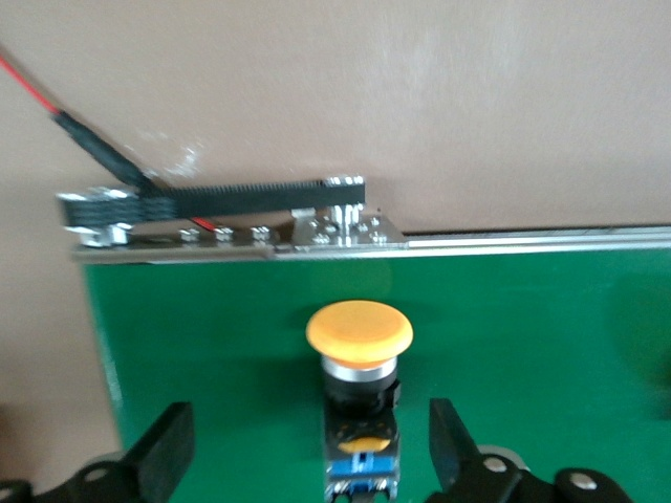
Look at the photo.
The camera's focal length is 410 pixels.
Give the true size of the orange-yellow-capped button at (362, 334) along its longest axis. 0.043 metres.
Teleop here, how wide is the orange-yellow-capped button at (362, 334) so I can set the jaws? 0.028 metres.
